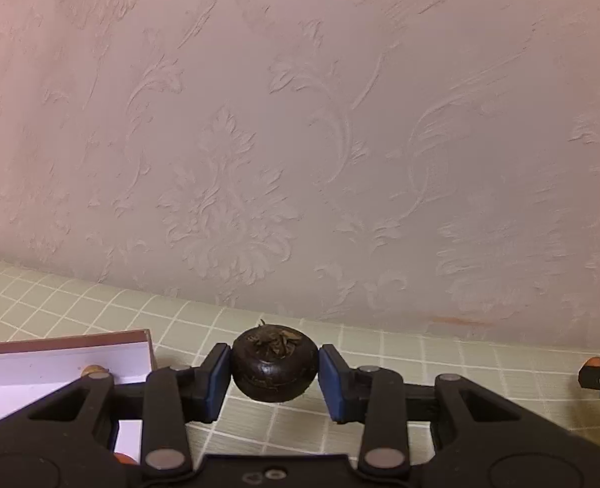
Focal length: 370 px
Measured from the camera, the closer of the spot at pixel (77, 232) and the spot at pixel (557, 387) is the spot at pixel (557, 387).
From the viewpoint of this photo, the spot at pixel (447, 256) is 32 centimetres away.
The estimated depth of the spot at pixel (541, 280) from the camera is 31 centimetres.
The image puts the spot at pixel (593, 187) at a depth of 27 centimetres.
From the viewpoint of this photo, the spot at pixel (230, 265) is 36 centimetres away.
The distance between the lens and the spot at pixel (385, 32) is 26 centimetres.
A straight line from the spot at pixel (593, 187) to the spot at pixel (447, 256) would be 17 centimetres long.
